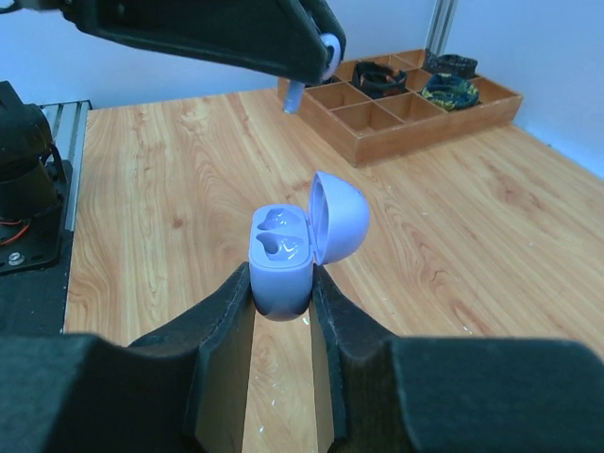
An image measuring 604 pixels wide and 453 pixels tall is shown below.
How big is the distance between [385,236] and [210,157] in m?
0.280

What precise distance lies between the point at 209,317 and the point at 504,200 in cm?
49.8

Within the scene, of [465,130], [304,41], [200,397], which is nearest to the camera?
[200,397]

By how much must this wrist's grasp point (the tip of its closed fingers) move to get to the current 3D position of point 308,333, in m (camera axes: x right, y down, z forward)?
(0.014, 0.080, 0.185)

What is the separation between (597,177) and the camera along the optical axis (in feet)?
1.749

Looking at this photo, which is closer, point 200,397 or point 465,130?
point 200,397

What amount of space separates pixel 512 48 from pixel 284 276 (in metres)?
0.741

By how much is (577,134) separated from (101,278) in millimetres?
707

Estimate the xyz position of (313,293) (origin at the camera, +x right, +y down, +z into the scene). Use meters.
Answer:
(0.005, 0.022, 0.115)

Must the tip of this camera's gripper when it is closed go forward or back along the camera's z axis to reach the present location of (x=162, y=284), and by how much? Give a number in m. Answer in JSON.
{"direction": "forward", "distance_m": 0.220}

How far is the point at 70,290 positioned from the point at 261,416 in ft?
0.752

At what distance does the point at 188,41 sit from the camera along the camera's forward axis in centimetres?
13.1

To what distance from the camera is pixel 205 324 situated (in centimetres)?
8.6

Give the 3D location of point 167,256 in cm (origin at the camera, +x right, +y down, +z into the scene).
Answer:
(-14.3, 3.5, 39.7)

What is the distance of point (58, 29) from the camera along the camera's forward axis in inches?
22.67

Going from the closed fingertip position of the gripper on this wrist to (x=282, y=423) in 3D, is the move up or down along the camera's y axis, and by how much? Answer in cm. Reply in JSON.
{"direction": "down", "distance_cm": 13.2}

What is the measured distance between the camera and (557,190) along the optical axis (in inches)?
20.04

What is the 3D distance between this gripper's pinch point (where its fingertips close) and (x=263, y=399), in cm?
18.6

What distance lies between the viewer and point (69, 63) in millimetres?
611

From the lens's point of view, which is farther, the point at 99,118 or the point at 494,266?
the point at 99,118

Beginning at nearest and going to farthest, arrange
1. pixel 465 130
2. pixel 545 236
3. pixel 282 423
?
pixel 282 423 < pixel 545 236 < pixel 465 130

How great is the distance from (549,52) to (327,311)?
702 mm

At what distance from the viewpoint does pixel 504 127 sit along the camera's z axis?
2.093 ft

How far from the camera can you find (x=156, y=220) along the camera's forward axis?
0.438 meters

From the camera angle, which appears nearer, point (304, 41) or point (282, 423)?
point (304, 41)

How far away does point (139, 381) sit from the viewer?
4.5 centimetres

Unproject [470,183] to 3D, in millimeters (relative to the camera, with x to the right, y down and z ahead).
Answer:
(241, -57, 514)
